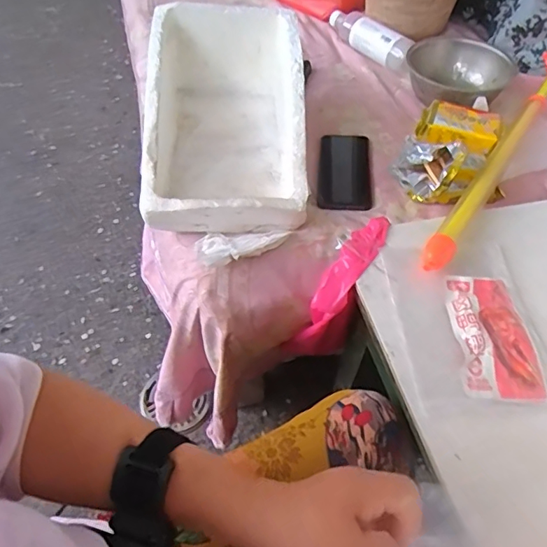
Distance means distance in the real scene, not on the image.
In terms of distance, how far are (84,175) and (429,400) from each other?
1.16 m

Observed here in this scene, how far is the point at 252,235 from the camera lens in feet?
2.05

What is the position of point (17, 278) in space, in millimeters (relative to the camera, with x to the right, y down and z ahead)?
(-582, 11, 1096)

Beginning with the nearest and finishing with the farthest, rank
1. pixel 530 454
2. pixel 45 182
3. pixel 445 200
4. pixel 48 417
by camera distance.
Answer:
pixel 48 417
pixel 530 454
pixel 445 200
pixel 45 182

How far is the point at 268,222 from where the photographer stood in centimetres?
62.8

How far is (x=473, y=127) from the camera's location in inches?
28.65

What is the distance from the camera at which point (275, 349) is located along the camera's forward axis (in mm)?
703

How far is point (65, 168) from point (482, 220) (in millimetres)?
1143

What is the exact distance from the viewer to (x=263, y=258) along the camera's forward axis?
0.61 m

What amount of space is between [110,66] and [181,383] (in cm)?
134.7

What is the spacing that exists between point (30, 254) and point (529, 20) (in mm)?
1176

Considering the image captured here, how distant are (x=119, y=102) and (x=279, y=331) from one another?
117.8 centimetres

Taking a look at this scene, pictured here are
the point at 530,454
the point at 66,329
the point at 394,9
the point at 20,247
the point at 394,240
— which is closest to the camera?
the point at 530,454

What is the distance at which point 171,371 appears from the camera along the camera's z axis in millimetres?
699

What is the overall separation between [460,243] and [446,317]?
3.89 inches

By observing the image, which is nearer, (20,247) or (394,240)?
(394,240)

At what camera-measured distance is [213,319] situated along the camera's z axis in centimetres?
59.1

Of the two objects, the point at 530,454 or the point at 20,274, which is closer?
the point at 530,454

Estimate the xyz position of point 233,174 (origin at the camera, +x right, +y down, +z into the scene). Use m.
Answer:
(-0.057, -0.142, 0.687)

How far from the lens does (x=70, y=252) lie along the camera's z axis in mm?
1154

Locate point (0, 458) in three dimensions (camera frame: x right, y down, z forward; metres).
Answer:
(-0.162, 0.109, 0.290)

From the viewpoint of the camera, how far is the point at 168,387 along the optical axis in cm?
72.2

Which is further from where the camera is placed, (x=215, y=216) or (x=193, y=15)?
(x=193, y=15)
